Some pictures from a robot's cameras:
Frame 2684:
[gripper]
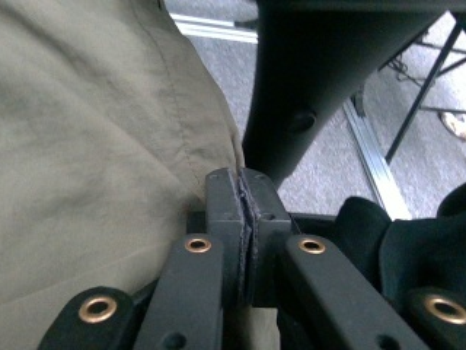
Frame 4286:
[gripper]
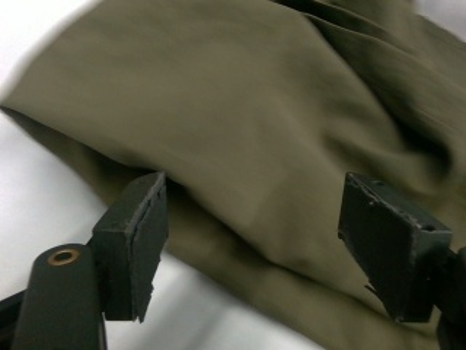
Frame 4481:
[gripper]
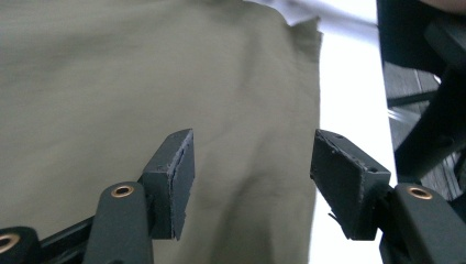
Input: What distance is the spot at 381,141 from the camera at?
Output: 199 millimetres
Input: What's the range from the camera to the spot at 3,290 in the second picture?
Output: 122 millimetres
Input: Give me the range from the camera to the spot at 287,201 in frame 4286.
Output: 144 millimetres
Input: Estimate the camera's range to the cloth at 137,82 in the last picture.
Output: 180 millimetres
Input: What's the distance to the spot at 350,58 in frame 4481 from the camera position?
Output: 259 millimetres
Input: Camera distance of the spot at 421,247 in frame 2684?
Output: 191 millimetres
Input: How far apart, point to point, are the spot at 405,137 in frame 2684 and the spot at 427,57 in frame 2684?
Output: 505 millimetres
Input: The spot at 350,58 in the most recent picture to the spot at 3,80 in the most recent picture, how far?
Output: 302 millimetres
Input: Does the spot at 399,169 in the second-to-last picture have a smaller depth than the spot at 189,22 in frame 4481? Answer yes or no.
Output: yes
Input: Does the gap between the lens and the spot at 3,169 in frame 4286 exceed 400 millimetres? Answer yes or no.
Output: no
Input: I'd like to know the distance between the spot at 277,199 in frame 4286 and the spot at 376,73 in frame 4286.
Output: 108 millimetres
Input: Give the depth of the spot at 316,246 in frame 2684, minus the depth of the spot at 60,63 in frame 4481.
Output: -100 millimetres
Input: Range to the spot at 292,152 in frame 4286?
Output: 161 millimetres
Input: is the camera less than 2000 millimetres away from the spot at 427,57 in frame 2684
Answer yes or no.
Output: yes
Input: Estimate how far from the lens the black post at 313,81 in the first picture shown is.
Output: 210 millimetres
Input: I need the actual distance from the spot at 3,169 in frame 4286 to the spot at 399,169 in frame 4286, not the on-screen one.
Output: 200 millimetres
